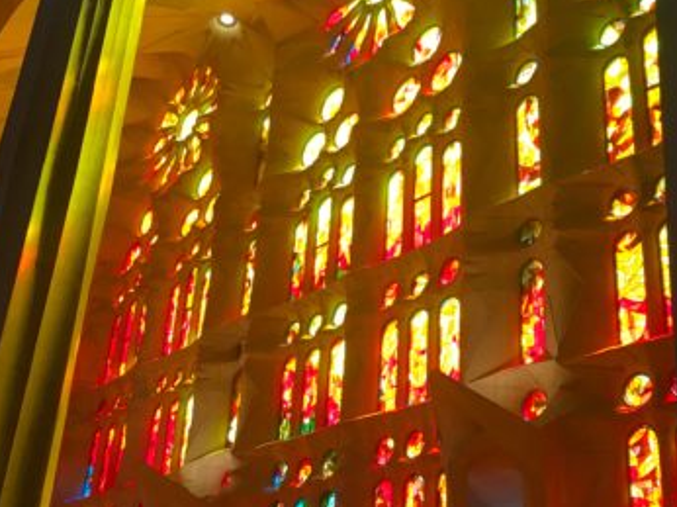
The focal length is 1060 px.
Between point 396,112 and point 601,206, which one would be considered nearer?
point 601,206

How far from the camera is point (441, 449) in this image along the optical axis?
1118 cm

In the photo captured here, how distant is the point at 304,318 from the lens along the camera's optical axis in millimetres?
15003

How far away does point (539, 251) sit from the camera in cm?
1155

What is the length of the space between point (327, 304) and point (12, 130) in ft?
25.4

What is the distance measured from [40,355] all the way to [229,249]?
33.9 ft

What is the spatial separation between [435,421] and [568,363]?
1.82 m

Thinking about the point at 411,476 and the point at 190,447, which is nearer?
the point at 411,476

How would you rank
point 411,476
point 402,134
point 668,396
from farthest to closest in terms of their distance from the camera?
1. point 402,134
2. point 411,476
3. point 668,396

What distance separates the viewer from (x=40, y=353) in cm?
654

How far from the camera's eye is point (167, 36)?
18515mm

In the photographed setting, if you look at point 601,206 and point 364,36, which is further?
point 364,36

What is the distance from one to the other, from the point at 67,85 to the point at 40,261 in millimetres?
1343

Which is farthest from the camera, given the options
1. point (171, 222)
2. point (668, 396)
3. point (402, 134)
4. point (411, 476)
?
point (171, 222)

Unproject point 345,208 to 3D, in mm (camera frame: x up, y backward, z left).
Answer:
(657, -15481, -100)

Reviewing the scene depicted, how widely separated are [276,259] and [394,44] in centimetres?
363

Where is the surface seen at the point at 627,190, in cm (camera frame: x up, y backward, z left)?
(65, -1107, -302)

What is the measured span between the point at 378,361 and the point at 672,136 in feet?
35.4

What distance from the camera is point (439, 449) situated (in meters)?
11.7

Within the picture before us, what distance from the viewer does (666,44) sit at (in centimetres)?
299

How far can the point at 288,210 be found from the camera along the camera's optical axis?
16.3 meters

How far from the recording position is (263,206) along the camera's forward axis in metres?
16.4

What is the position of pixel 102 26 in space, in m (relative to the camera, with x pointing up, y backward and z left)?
(1.63, -7.63, 1.70)
